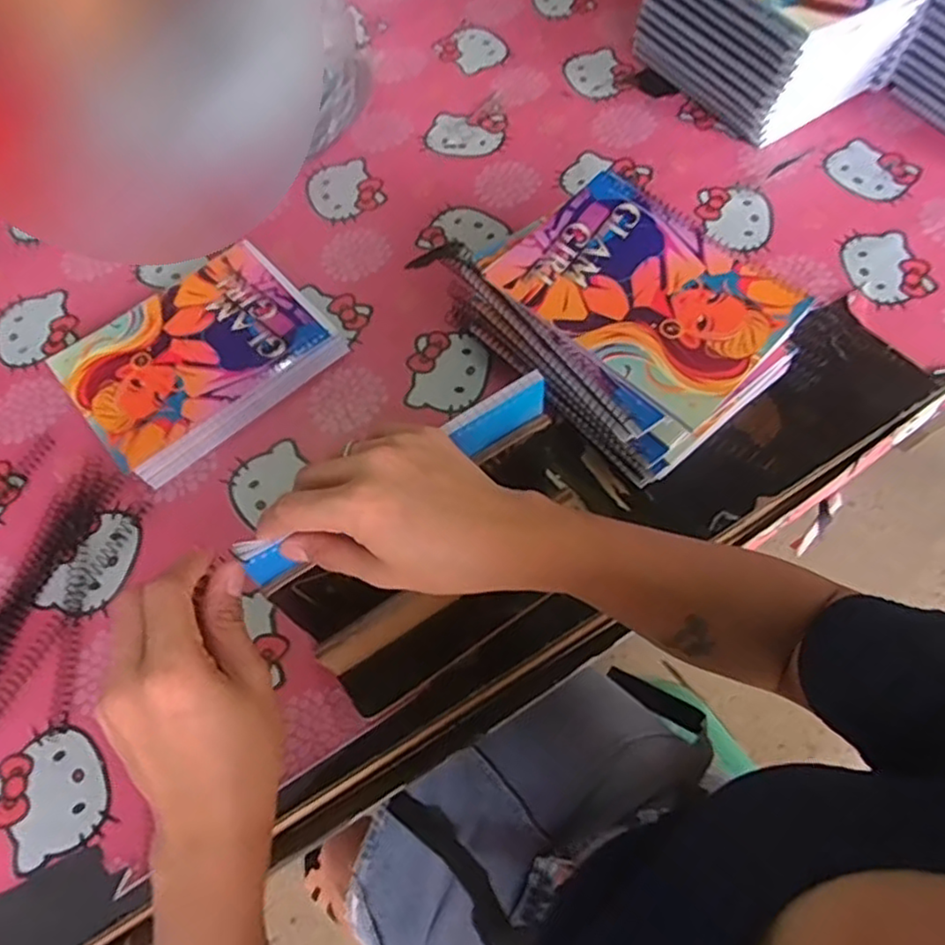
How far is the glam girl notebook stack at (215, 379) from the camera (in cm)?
57.6
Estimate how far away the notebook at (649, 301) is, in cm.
49.8
